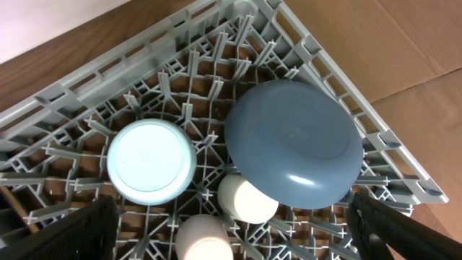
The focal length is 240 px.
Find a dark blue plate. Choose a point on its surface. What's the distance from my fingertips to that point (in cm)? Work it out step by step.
Where the fingertips would meet: at (228, 215), depth ≈ 9.5 cm
Dark blue plate: at (294, 145), depth ≈ 27.9 cm
Ahead = object depth - fingertip depth = 27.9 - 9.5 = 18.4 cm
Right of the fingertips ≈ 7.8 cm
Down from the fingertips ≈ -1.5 cm
Distance = √(ahead² + right² + down²) = √(18.4² + 7.8² + (-1.5)²) = 20.0 cm
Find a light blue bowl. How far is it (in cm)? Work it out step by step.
Location: (152, 160)
Edges: (120, 193), (182, 130)
Size in the image = √((182 - 120)² + (193 - 130)²) = 88 px
Physical size ≈ 10.2 cm
Distance from the camera = focal length × physical size / size in the image = 240 × 10.2 / 88 = 27.8 cm
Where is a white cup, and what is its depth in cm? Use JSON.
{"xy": [247, 198], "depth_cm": 28.4}
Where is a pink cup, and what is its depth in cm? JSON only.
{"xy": [203, 242], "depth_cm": 26.0}
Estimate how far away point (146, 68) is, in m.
0.367
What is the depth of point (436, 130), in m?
0.329
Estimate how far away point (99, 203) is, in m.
0.081
